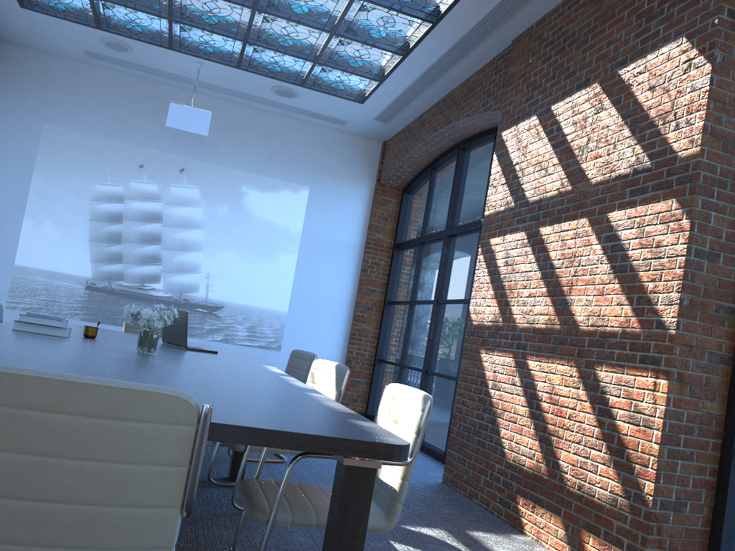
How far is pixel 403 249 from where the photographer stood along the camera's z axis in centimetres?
907

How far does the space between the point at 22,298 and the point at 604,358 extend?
7.02 metres

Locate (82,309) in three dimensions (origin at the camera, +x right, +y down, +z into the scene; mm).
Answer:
(-3621, 111, 8093)

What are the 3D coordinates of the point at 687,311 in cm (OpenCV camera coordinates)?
(167, 6, 332)

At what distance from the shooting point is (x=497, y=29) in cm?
563

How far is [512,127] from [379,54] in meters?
1.87

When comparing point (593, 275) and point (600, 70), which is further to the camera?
point (600, 70)

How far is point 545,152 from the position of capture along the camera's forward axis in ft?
16.0

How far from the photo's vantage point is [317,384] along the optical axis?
4270 mm

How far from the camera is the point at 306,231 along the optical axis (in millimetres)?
8961

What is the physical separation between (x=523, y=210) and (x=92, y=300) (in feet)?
18.8

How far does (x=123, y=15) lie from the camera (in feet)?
21.7

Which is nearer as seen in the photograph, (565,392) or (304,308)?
(565,392)

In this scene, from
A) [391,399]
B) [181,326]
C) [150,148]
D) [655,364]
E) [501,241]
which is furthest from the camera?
[150,148]

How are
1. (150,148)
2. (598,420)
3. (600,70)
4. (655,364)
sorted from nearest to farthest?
(655,364), (598,420), (600,70), (150,148)

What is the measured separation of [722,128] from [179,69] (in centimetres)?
640

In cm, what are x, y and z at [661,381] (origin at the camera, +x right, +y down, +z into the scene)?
(154, 42, 333)

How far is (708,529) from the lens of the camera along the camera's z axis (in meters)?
3.34

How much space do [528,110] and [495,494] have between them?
10.1 feet

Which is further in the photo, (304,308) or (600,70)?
(304,308)

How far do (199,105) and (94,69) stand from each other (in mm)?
1356

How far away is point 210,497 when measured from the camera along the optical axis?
12.7ft

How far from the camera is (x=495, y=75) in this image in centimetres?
604
